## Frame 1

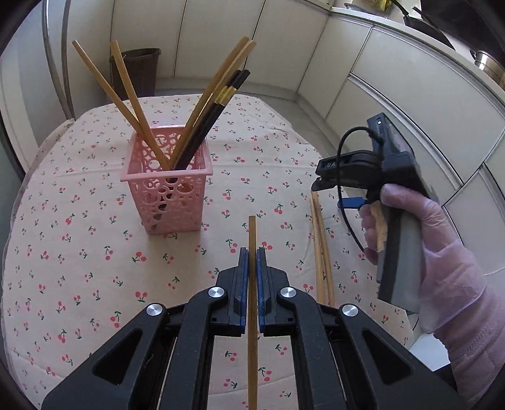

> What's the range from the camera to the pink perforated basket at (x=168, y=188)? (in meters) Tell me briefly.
Its depth is about 0.16 m.
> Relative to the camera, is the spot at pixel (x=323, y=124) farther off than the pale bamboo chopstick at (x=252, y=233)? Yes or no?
Yes
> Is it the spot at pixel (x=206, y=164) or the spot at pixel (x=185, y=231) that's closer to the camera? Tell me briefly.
That would be the spot at pixel (x=206, y=164).
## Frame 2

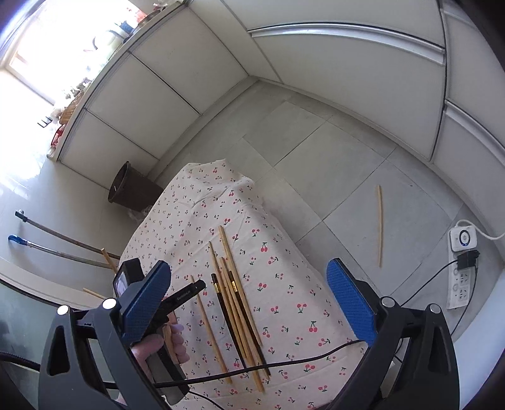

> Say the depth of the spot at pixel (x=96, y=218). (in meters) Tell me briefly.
Somewhere near 0.88 m.
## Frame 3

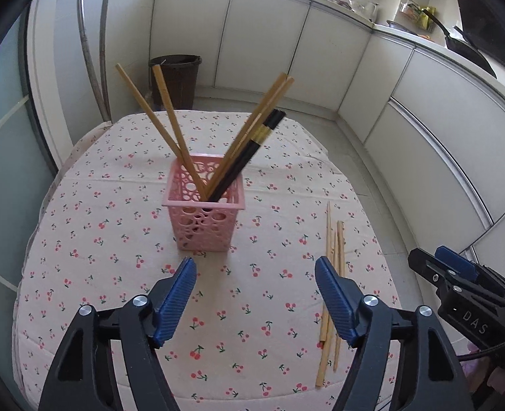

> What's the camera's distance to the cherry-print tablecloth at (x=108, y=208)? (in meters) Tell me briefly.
Looks like 0.26 m.
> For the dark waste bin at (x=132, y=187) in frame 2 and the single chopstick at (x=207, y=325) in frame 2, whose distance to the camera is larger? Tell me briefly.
The dark waste bin, I'd say.
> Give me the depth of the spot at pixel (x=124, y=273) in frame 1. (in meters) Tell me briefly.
It's 0.18 m away.
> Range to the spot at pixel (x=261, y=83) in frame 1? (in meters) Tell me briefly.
Roughly 1.11 m from the viewpoint.
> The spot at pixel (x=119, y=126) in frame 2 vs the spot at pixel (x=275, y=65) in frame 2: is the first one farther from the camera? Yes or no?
Yes
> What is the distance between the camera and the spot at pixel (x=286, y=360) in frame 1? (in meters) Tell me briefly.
0.16 m or so.
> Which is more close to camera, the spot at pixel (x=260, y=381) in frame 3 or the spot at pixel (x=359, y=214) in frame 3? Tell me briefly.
Pretty sure it's the spot at pixel (x=260, y=381) in frame 3.
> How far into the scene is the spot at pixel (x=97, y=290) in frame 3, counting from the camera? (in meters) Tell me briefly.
0.19 m or so.
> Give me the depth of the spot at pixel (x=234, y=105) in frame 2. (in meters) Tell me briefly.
Roughly 1.12 m.
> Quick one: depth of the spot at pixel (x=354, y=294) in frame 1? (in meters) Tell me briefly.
I'd say 0.23 m.
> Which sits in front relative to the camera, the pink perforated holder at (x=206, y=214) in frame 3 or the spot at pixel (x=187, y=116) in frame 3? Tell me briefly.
The nearer one is the pink perforated holder at (x=206, y=214) in frame 3.
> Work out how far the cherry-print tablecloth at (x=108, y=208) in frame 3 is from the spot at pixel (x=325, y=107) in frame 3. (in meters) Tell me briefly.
That's roughly 1.33 m.
